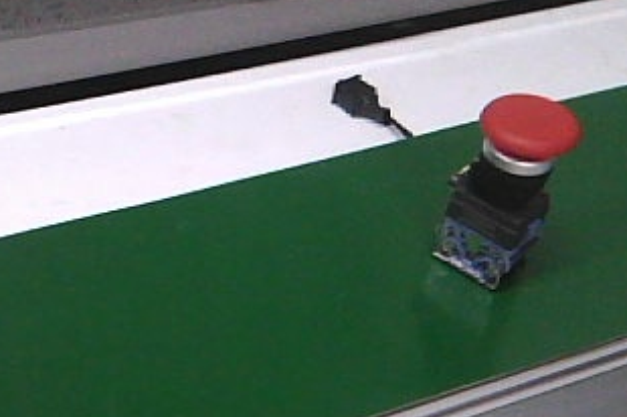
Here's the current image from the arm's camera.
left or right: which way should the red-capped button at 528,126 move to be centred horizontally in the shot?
left
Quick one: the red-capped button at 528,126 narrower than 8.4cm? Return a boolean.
true
